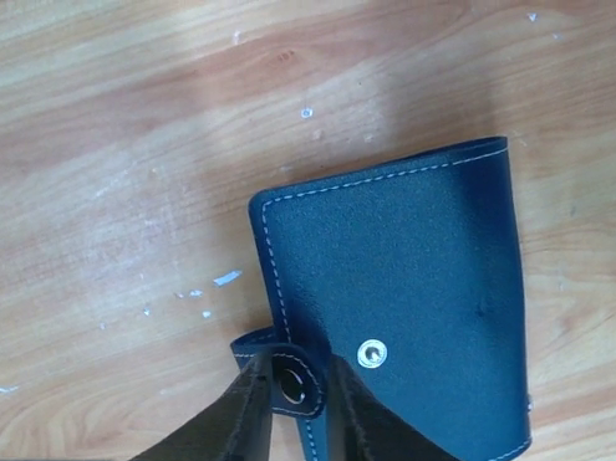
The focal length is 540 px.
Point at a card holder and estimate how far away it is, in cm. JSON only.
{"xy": [387, 239], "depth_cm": 15.0}
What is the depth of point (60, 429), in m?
0.176
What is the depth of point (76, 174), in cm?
15.1
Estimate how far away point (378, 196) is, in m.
0.147
